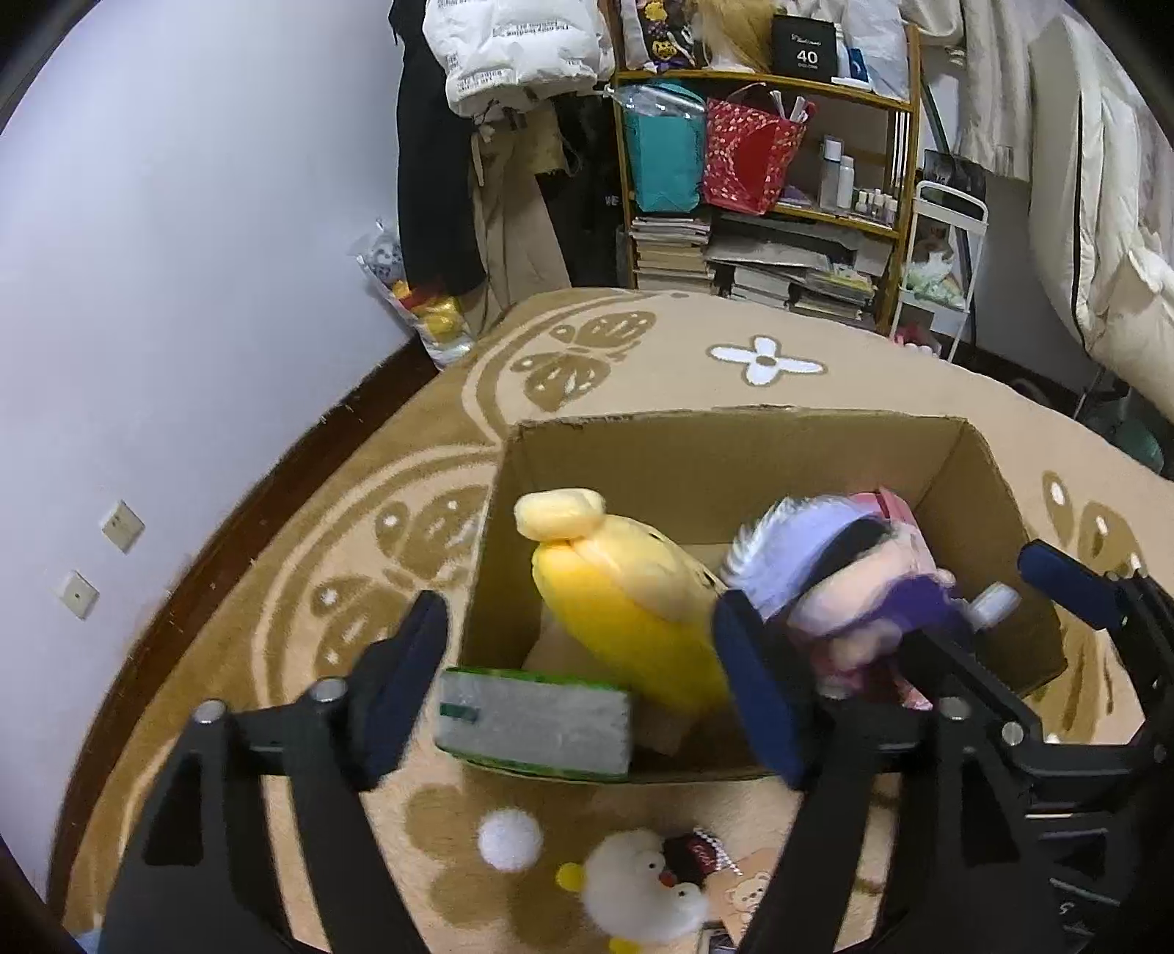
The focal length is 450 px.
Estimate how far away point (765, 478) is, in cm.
21.8
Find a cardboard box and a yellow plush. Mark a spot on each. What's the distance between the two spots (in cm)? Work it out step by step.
Cardboard box: at (695, 475), depth ≈ 21.9 cm
Yellow plush: at (621, 588), depth ≈ 11.7 cm
Offset in the image plane ≈ 5.5 cm
Depth offset = 21.9 - 11.7 = 10.2 cm
Straight-line distance = √(offset in the image plane² + depth offset²) = √(5.5² + 10.2²) = 11.6 cm
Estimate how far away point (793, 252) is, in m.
0.91
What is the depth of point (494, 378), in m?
0.44
